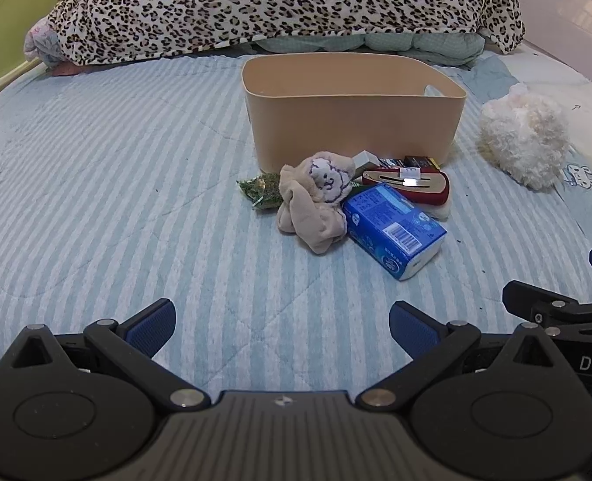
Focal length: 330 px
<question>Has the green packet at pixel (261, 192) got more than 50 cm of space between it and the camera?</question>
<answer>no</answer>
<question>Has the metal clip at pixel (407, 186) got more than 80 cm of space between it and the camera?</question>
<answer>no</answer>
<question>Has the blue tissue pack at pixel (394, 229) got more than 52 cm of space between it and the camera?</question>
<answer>no</answer>
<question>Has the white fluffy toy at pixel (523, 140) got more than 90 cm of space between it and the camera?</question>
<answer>no</answer>
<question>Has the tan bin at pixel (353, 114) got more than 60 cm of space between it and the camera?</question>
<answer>no</answer>
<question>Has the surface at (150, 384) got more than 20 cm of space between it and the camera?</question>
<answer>no</answer>
